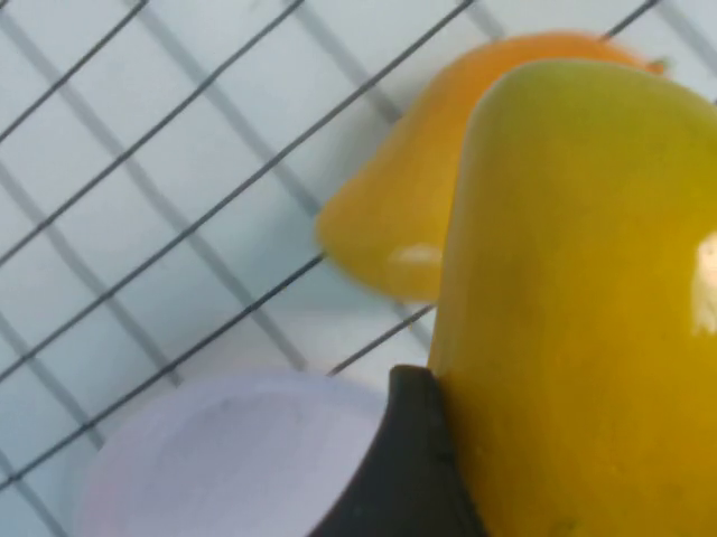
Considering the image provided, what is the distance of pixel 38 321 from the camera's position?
0.973 ft

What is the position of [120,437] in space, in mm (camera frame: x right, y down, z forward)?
(-95, 66, 278)

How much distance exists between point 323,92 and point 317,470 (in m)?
0.149

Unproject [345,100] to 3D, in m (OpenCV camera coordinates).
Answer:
(-0.003, -0.067, 0.255)

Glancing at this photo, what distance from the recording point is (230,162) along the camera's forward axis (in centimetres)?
26.8

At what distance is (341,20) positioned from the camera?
252mm

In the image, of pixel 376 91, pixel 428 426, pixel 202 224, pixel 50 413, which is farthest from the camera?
pixel 50 413

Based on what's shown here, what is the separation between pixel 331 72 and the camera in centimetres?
25.5

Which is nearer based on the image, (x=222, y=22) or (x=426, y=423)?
(x=426, y=423)

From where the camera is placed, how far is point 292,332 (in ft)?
0.886

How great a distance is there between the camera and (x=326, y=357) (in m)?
0.267

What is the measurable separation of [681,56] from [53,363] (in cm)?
27.3

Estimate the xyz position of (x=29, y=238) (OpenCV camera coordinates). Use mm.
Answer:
(-139, -17, 292)

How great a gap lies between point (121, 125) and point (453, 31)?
13.6cm

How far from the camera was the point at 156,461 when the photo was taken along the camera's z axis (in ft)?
0.940

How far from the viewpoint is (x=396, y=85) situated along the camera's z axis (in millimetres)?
250

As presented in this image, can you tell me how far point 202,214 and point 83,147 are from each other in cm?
5.8

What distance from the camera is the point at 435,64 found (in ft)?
0.806

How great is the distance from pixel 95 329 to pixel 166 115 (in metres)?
0.096

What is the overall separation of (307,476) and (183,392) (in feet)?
0.199

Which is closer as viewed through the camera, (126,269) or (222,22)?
(222,22)

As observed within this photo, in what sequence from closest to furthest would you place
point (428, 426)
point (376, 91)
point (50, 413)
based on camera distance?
point (428, 426) < point (376, 91) < point (50, 413)
